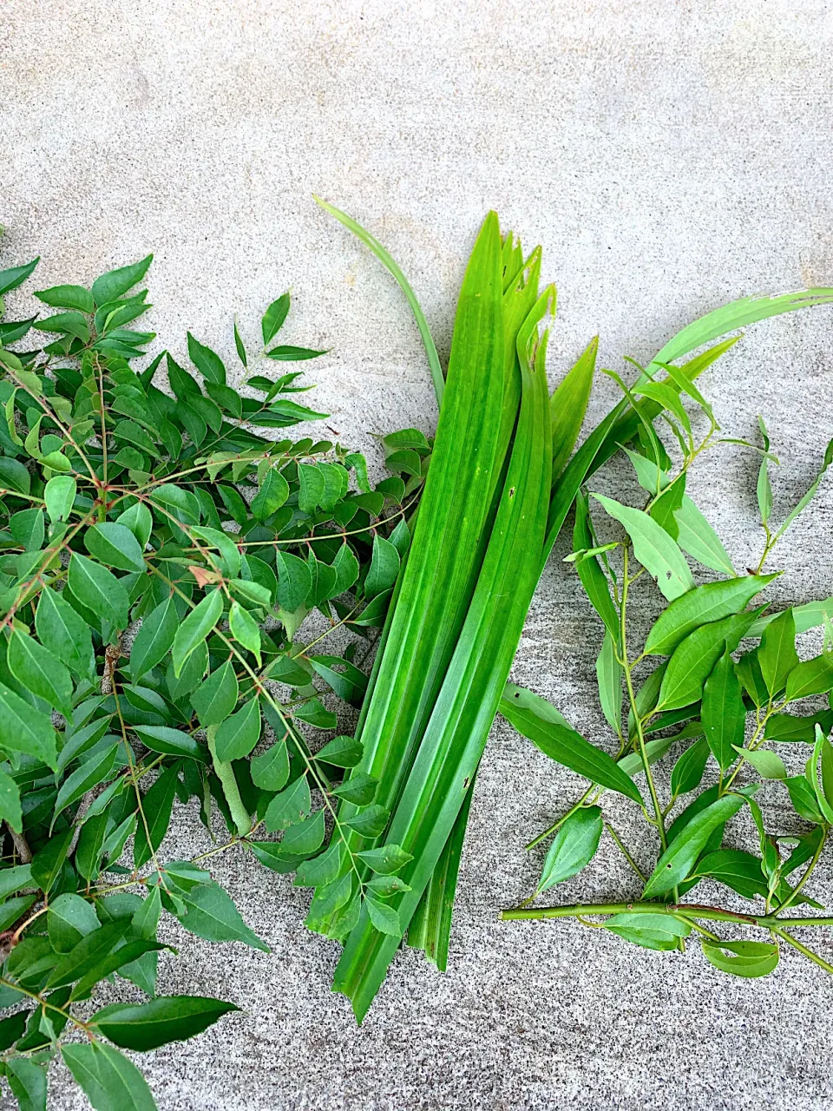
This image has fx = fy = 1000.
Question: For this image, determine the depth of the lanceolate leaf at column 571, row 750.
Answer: 52.6 centimeters

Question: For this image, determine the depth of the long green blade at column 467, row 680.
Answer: 51.8 centimeters

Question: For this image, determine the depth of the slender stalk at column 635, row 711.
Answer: 54.3 centimeters

